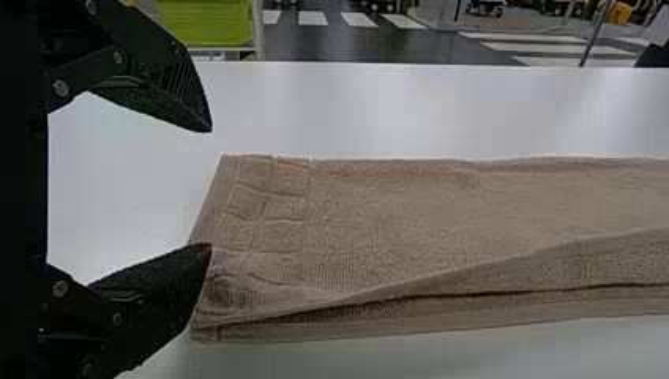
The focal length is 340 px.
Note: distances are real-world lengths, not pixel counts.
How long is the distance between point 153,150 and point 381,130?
24.1 cm

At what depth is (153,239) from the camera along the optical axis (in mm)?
234

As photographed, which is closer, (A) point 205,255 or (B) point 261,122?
(A) point 205,255

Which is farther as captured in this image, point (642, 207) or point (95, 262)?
point (642, 207)

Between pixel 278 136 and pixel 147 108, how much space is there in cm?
21.5

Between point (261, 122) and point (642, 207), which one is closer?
point (642, 207)

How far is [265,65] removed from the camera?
23.78 inches

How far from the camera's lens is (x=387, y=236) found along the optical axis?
24.2 centimetres

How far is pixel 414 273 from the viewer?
8.38 inches

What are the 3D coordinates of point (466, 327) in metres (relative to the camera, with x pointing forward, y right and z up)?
(0.186, 0.072, -0.076)

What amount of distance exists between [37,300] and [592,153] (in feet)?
1.506

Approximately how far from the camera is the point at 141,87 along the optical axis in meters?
0.138

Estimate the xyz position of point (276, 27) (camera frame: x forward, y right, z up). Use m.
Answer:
(5.771, -0.981, 2.721)

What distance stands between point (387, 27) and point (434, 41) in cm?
121.4

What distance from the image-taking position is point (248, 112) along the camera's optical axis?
0.423 m

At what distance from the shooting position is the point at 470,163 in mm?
314

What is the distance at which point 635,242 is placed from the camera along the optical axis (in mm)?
235
